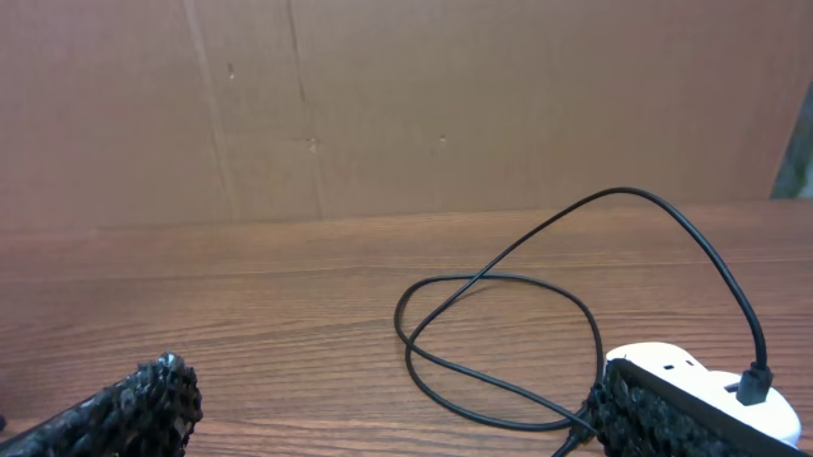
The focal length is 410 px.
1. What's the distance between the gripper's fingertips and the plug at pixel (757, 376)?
approximately 23.0cm
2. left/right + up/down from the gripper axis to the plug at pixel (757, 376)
right 18.8cm and down 9.2cm
